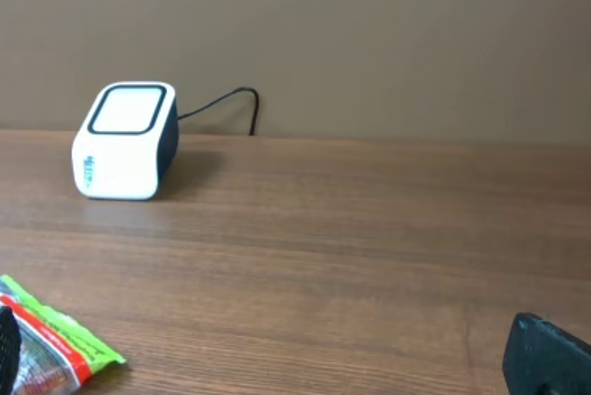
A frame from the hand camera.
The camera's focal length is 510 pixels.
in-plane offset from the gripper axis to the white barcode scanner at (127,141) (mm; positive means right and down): -135, 128
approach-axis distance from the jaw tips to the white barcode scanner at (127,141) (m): 0.383
